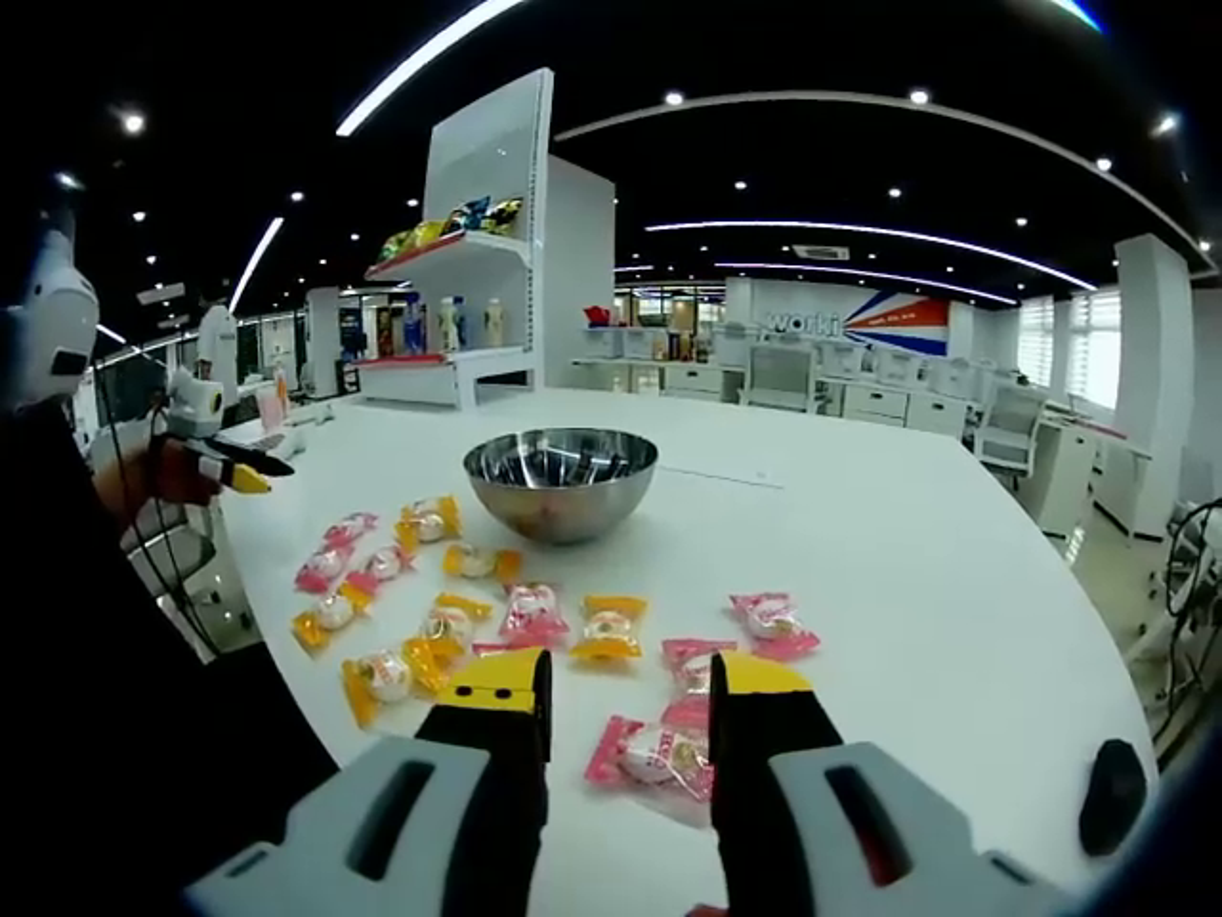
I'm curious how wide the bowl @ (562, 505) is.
15.9cm
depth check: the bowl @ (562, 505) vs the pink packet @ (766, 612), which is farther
the bowl
